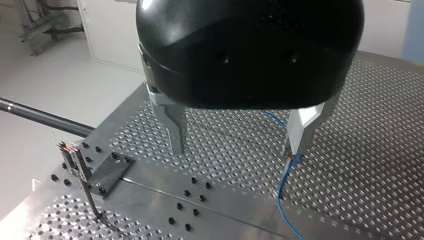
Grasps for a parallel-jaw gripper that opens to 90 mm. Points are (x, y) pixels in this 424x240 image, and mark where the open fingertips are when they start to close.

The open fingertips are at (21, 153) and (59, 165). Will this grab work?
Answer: No

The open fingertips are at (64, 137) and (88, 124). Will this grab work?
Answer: No

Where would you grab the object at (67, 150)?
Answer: [[65, 170], [84, 152]]

